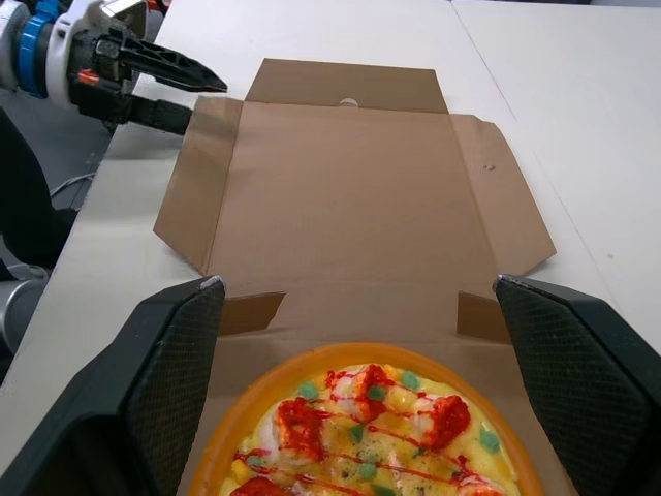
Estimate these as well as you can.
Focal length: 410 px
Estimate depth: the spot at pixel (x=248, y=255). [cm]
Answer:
~28.6 cm
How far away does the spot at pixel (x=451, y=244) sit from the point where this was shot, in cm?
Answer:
~30.2 cm
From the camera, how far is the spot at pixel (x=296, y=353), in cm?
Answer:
~24.6 cm
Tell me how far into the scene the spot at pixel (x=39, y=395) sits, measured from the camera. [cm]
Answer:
~22.6 cm
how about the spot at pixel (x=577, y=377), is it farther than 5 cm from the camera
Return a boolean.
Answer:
true
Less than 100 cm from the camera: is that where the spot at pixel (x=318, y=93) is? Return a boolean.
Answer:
true
